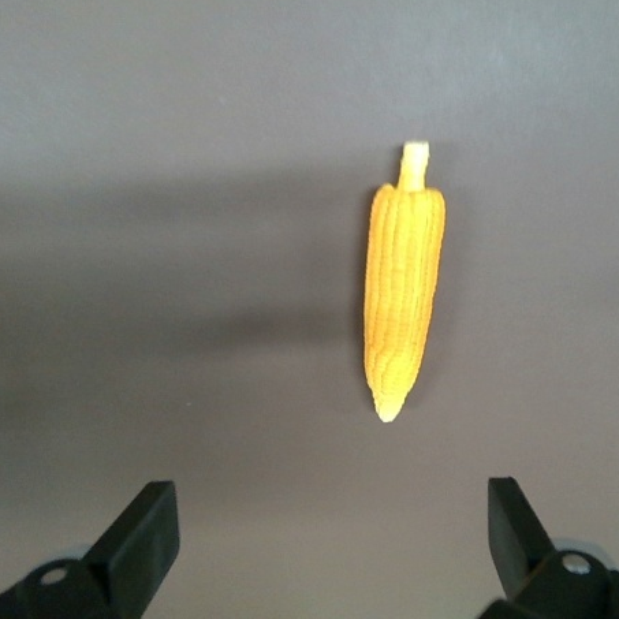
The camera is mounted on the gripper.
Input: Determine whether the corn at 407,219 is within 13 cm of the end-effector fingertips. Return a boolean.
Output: false
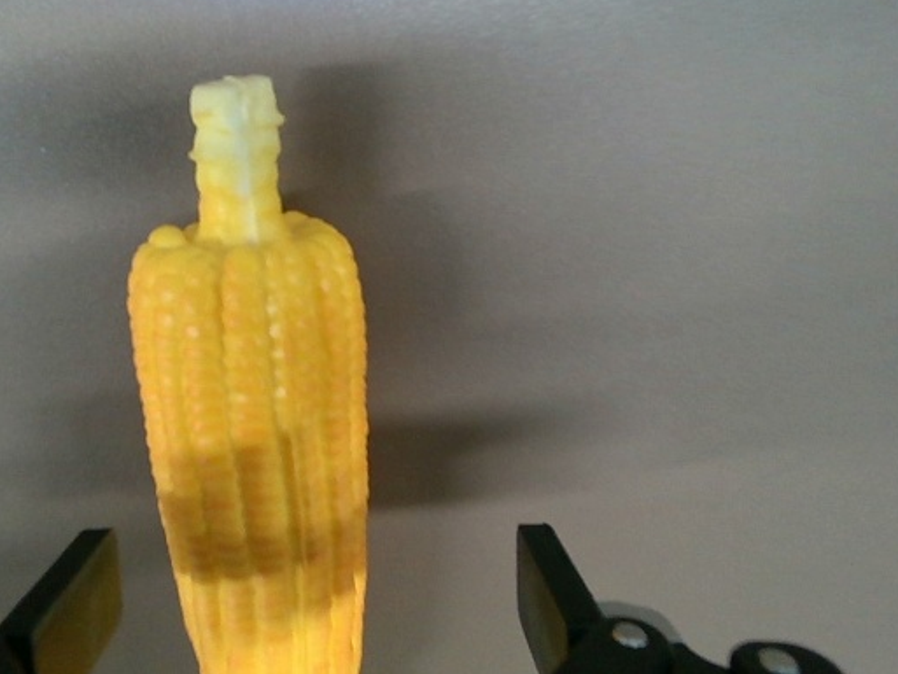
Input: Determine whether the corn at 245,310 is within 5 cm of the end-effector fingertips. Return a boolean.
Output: false
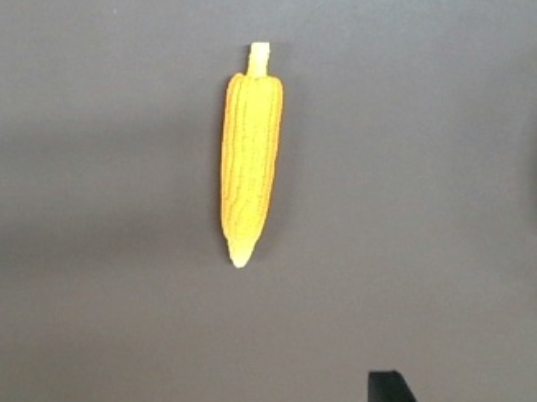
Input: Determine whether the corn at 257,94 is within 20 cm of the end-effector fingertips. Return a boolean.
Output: false
